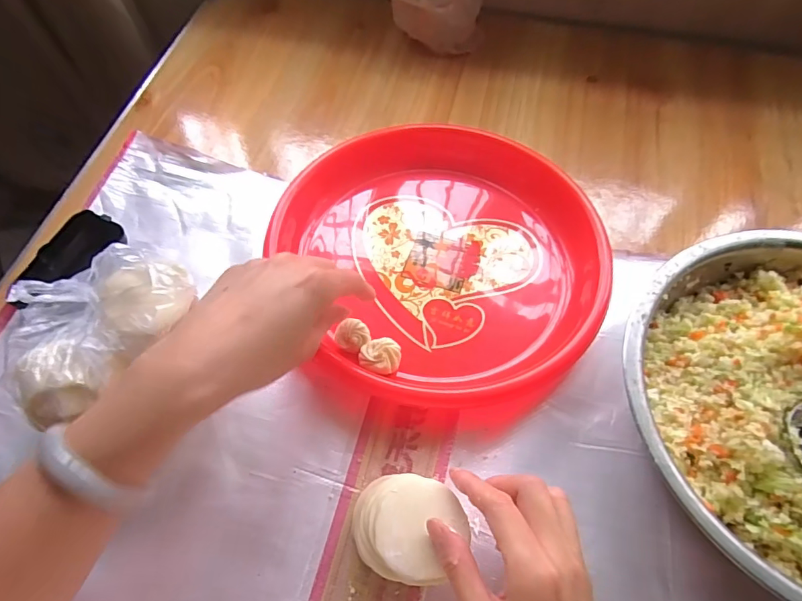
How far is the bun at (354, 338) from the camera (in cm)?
37.8
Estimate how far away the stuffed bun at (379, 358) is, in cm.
37.4
